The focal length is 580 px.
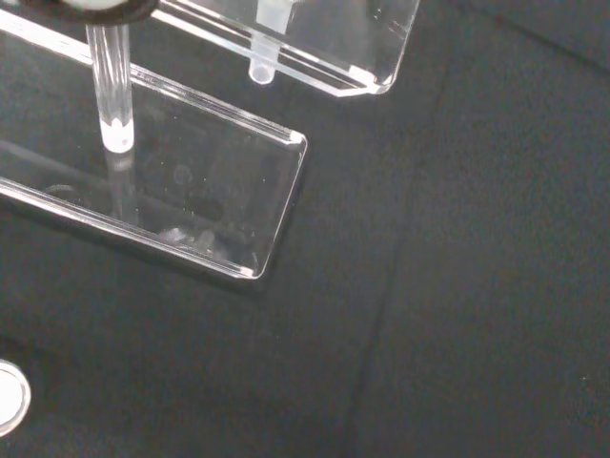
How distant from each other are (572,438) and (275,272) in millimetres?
200

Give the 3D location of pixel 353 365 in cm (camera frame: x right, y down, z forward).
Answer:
(2.5, 7.5, 32.3)

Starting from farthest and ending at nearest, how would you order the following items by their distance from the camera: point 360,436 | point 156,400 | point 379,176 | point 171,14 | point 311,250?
point 379,176 → point 311,250 → point 360,436 → point 156,400 → point 171,14

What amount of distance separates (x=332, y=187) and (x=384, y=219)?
0.038 meters

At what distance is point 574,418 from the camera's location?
34.9cm

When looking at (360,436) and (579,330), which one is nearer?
(360,436)

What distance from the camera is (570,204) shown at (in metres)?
0.397

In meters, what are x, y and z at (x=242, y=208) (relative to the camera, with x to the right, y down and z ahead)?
(-0.037, -0.012, 0.333)

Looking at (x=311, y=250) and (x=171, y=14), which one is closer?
(x=171, y=14)

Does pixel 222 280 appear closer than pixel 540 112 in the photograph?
Yes

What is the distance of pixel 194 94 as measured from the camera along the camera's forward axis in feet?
1.141

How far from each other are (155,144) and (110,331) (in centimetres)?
10.7

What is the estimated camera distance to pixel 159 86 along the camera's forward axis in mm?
343

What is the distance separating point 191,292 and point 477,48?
0.268m

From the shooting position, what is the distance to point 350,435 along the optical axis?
1.020 ft

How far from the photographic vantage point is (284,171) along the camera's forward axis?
1.138ft

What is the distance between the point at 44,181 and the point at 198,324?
0.111 meters

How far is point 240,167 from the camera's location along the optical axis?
340mm

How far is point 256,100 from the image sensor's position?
1.175 feet

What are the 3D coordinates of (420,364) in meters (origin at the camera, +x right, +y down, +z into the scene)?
(0.064, 0.077, 0.334)

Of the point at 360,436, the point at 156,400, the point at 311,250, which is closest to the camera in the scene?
the point at 156,400

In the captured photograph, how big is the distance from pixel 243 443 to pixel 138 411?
0.178 ft

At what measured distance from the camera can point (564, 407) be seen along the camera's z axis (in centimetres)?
35.0
